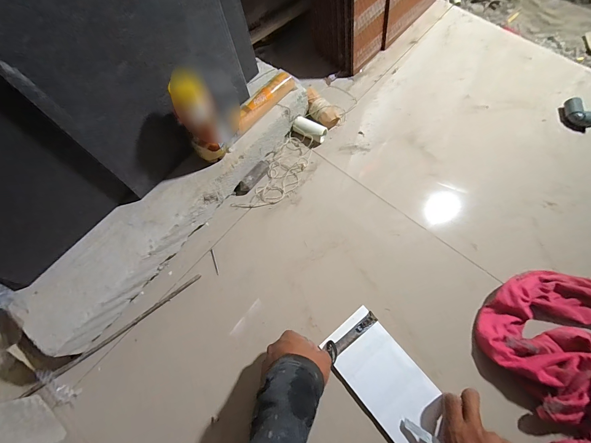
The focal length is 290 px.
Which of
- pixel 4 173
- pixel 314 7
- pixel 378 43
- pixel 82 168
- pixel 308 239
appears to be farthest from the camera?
pixel 378 43

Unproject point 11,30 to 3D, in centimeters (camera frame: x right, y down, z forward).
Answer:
(-25.7, -17.2, 25.9)

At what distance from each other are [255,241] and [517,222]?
18.96 inches

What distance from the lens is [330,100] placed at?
0.634m

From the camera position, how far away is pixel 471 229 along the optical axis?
1.717 feet

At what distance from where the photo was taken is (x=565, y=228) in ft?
1.711

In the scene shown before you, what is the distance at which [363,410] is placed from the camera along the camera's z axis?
16.59 inches

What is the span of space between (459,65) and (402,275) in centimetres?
51.2

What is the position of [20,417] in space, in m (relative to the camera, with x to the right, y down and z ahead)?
(-0.361, 0.257, 0.377)

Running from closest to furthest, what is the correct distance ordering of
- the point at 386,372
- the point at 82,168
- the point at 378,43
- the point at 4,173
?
the point at 4,173 → the point at 82,168 → the point at 386,372 → the point at 378,43

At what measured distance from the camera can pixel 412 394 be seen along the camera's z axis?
0.422 m

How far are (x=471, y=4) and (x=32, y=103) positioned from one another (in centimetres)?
104.8

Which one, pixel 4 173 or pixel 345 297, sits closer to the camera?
pixel 4 173

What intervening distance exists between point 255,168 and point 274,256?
170mm

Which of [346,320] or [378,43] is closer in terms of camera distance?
[346,320]

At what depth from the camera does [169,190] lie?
471 millimetres

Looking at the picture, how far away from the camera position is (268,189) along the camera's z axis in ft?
1.817

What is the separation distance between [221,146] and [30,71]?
0.234 m

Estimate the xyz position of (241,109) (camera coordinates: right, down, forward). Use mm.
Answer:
(-94, -194, 497)

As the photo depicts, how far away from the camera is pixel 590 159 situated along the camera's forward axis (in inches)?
22.07

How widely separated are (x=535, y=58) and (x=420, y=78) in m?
0.270

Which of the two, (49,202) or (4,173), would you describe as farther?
(49,202)

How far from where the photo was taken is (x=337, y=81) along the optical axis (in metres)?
0.642
